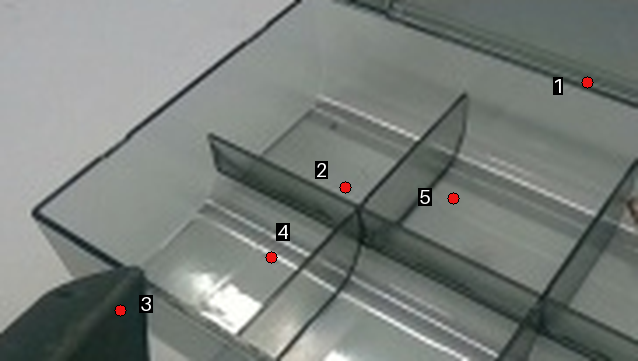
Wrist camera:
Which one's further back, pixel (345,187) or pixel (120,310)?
pixel (345,187)

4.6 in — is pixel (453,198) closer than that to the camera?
no

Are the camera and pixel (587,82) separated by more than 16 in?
no

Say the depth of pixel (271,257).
about 9.5 in

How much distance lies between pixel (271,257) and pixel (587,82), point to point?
about 4.3 in

